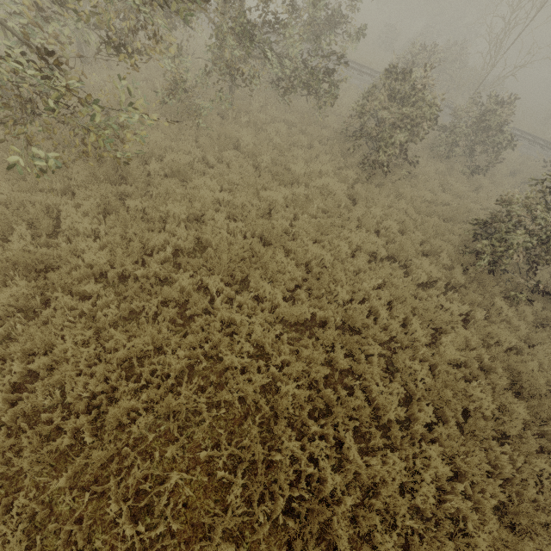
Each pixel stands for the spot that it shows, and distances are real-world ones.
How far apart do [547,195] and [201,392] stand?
36.5ft

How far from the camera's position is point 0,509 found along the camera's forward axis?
3.61m

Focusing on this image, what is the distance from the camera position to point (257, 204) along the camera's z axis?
27.8 ft

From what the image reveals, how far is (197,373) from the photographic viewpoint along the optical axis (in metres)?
5.43

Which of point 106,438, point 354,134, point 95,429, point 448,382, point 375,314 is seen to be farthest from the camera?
point 354,134

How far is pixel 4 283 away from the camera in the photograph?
543cm

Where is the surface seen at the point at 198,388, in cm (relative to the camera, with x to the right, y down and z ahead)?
(-147, 216, 527)

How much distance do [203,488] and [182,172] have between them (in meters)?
7.68

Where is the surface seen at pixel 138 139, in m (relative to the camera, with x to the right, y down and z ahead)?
(-3.08, -3.04, 6.17)

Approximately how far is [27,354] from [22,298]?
3.42 ft

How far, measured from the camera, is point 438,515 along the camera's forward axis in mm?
4867

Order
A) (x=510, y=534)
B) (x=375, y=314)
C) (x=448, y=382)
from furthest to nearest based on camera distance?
(x=375, y=314), (x=448, y=382), (x=510, y=534)

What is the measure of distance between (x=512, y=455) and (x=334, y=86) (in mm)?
11797

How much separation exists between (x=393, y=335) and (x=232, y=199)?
18.9ft

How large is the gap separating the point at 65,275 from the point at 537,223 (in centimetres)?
1213

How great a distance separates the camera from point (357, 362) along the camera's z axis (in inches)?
255

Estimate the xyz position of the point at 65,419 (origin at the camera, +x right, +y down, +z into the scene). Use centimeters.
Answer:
(-342, 234, 448)

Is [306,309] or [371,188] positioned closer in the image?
[306,309]

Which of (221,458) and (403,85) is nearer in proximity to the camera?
(221,458)

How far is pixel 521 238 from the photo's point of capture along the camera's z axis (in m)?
7.89

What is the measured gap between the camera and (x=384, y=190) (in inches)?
433

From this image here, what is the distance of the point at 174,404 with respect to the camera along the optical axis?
4504 millimetres

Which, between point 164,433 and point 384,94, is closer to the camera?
point 164,433
